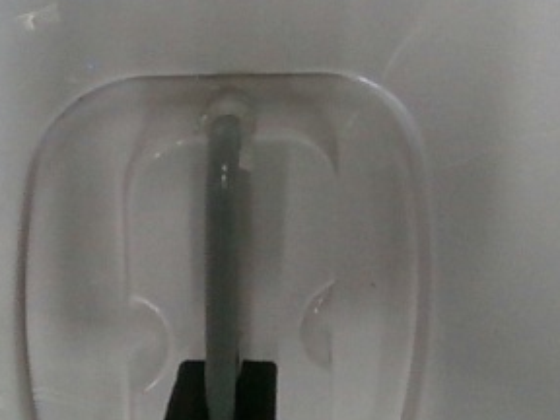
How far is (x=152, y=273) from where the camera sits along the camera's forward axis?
18.6 cm

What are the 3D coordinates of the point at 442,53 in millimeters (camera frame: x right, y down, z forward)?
(40, -38, 181)

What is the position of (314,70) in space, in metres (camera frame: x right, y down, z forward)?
(0.008, -0.035, 0.187)

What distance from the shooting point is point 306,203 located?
18.9 centimetres

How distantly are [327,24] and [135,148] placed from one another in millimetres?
56

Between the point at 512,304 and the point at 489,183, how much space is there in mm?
34

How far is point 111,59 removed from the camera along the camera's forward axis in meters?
0.179

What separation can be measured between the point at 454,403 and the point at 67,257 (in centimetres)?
11.0

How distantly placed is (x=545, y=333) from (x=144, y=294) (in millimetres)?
107

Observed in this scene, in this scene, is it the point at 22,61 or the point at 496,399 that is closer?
the point at 22,61

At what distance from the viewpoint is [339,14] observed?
0.589 ft

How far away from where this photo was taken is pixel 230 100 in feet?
0.598

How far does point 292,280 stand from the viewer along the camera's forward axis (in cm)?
19.3

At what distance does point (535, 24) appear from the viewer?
0.178 m

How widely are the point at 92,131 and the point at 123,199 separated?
0.018m

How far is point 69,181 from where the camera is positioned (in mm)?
184

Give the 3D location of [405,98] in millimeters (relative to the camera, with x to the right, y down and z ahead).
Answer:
(31, -28, 187)

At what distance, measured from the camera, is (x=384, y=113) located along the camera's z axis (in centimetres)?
18.8
